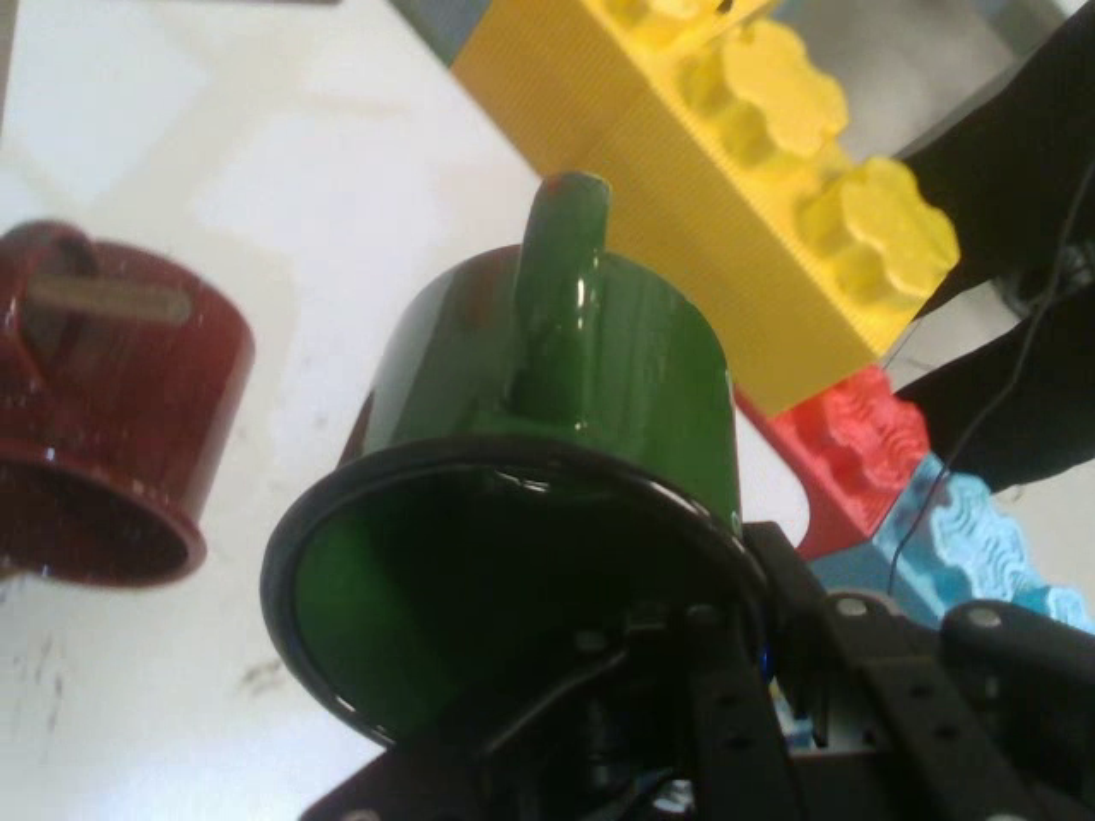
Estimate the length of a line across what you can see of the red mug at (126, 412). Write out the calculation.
Physical size ≈ 11.6 cm
Edge pixels: (126, 247), (126, 584)
Size in the image = 584 - 247 = 337 px
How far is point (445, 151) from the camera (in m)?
0.582
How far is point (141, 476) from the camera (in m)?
0.305
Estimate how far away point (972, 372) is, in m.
1.149
